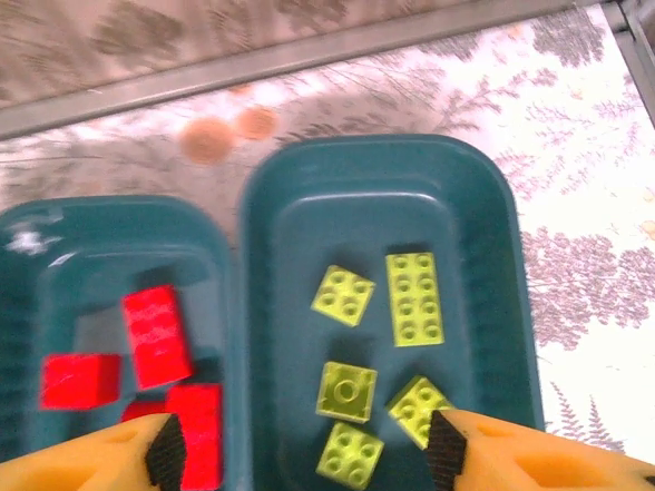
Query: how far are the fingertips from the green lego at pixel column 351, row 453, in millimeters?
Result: about 198 mm
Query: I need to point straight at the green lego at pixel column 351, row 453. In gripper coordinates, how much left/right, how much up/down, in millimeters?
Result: 31 mm right, 149 mm down
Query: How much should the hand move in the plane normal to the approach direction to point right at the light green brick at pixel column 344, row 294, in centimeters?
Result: 2.9 cm right, 6.7 cm down
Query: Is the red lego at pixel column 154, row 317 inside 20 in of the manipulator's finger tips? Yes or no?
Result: yes
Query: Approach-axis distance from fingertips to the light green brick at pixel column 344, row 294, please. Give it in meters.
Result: about 0.185 m
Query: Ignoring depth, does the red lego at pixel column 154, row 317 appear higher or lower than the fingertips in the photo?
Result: higher
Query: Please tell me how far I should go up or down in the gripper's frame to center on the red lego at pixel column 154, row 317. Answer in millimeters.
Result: 81 mm down
